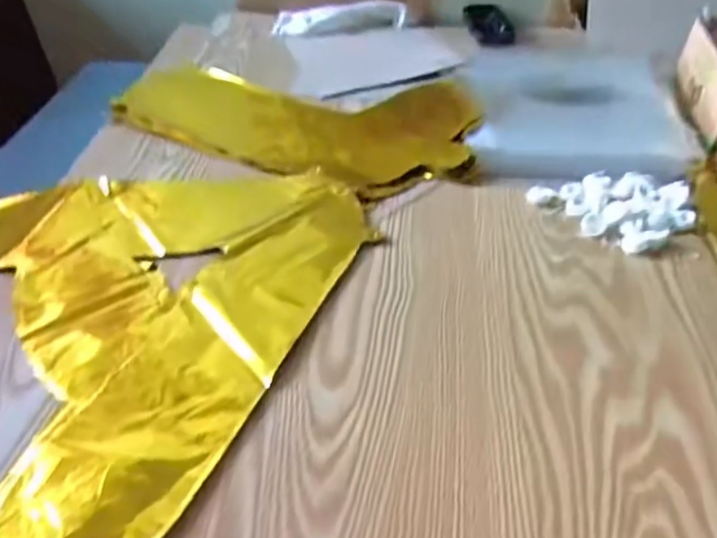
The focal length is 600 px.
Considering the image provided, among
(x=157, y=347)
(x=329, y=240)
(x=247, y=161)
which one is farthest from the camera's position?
(x=247, y=161)

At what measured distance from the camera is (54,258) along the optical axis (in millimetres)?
508

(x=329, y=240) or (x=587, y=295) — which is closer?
(x=587, y=295)

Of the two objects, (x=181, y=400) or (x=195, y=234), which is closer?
(x=181, y=400)

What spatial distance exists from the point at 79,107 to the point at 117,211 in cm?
28.7

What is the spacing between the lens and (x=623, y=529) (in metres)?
0.327

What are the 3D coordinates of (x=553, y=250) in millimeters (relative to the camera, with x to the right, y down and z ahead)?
(168, -16, 508)

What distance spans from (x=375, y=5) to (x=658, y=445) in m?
0.732

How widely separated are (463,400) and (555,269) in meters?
0.157

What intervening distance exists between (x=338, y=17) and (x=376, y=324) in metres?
0.587

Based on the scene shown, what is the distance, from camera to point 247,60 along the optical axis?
815 millimetres

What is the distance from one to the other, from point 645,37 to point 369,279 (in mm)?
576

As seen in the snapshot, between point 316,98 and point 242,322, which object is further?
point 316,98

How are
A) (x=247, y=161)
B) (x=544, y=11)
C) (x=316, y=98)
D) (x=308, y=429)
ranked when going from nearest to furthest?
(x=308, y=429) → (x=247, y=161) → (x=316, y=98) → (x=544, y=11)

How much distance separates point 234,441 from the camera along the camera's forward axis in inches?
14.76

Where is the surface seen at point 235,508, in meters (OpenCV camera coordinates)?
(-0.070, 0.137, 0.345)

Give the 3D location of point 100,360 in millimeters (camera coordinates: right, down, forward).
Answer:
(-182, 64, 427)

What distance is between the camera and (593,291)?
1.525 feet

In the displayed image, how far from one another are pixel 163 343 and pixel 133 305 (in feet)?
0.175

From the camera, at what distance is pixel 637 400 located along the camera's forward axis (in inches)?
15.32

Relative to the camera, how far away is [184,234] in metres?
0.532

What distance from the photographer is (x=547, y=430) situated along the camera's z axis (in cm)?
37.5

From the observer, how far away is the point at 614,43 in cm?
78.9
